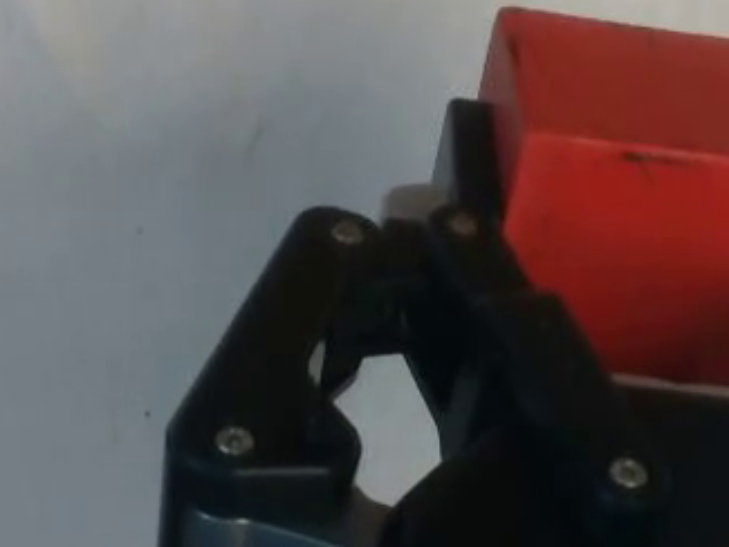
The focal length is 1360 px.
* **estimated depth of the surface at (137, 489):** 0.462 metres
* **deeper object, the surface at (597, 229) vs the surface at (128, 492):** The surface at (128, 492)
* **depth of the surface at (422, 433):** 0.455 metres
